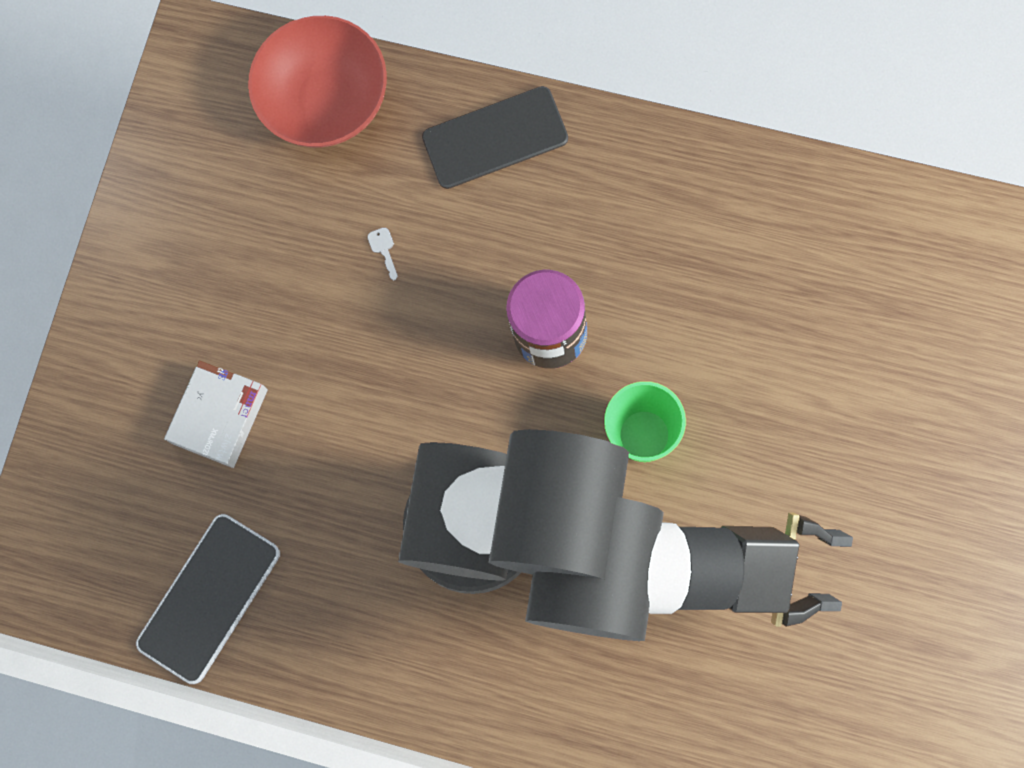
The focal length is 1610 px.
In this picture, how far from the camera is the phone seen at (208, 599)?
Approx. 1.59 m
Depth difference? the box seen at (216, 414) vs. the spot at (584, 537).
Approx. 0.32 m
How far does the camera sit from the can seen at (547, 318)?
Approx. 1.52 m
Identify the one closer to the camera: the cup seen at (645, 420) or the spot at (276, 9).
The cup seen at (645, 420)
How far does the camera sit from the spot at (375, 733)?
Approx. 1.56 m
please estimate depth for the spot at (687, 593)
Approx. 1.35 m
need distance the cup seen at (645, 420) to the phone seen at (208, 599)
Approx. 0.47 m
